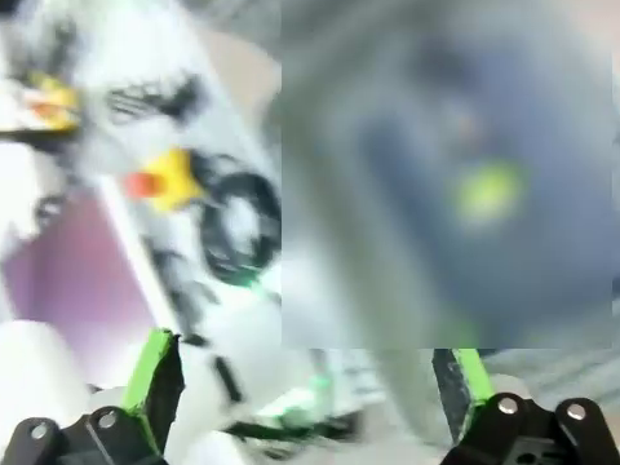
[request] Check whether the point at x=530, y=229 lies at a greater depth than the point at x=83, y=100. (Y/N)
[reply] N
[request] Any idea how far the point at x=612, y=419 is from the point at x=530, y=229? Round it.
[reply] 0.17 m
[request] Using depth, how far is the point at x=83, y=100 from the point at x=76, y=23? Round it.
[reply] 0.16 m
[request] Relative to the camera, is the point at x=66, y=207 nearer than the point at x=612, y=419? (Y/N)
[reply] N
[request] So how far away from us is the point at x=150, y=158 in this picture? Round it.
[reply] 0.75 m
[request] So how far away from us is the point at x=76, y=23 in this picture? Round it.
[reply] 0.79 m
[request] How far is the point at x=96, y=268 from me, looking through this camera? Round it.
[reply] 0.75 m
